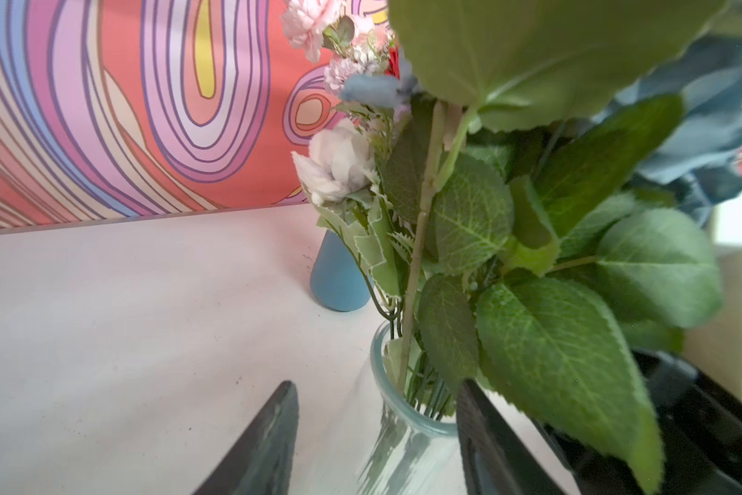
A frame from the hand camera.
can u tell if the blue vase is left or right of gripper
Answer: Left.
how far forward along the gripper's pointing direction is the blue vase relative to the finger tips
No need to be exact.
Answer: 284 mm.
